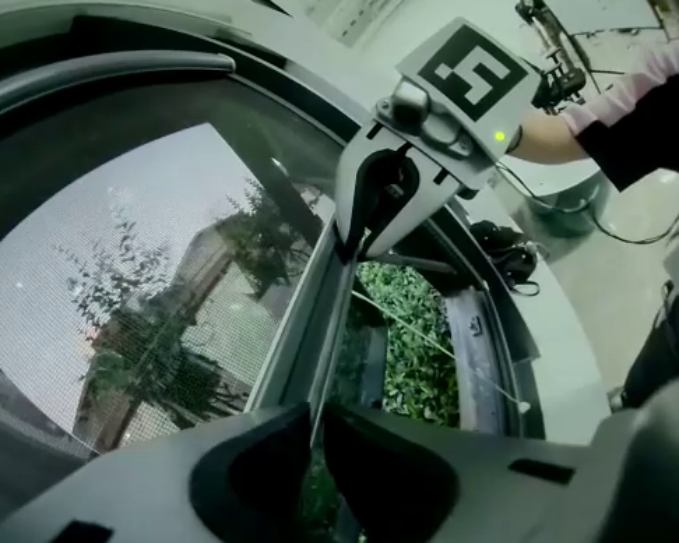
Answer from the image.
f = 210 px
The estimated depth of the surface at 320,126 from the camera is 14.5in.
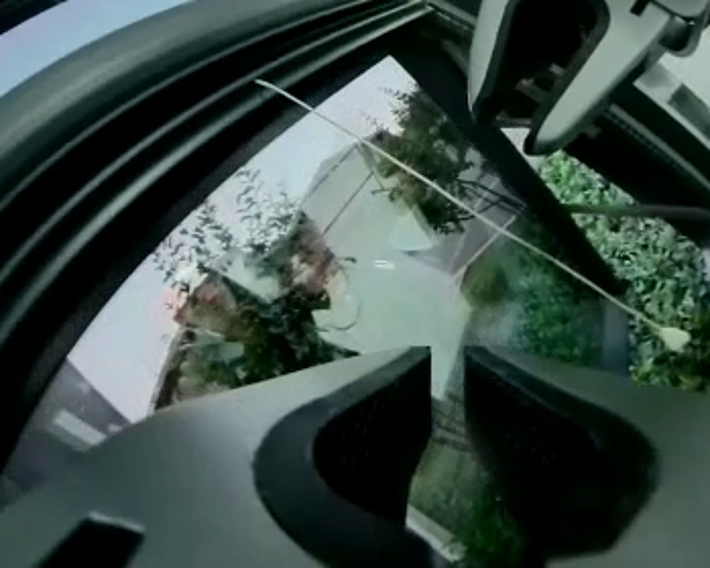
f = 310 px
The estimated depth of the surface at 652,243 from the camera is 24.4in.
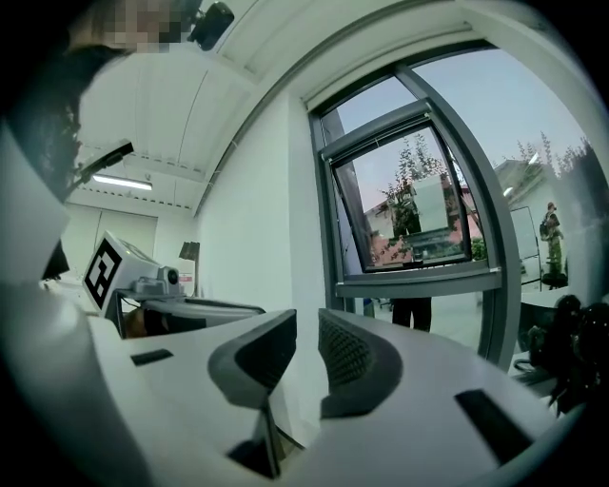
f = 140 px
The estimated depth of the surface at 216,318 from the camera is 3.5in.
